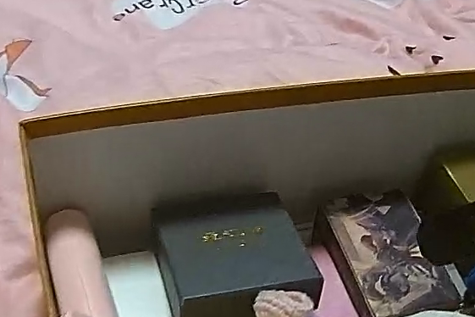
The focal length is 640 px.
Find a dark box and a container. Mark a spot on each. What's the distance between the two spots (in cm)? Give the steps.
Dark box: pixel (233, 254), depth ≈ 32.0 cm
Container: pixel (278, 109), depth ≈ 32.3 cm
Offset across the image ≈ 8.0 cm
Depth offset = 32.3 - 32.0 = 0.3 cm
Straight-line distance = √(offset across the image² + depth offset²) = √(8.0² + 0.3²) = 8.0 cm
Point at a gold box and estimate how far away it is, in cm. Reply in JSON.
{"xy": [469, 178], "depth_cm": 35.4}
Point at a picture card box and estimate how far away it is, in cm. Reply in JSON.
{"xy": [384, 245], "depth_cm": 34.4}
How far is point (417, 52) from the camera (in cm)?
54.9
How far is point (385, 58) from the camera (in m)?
0.495
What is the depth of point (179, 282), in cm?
30.8
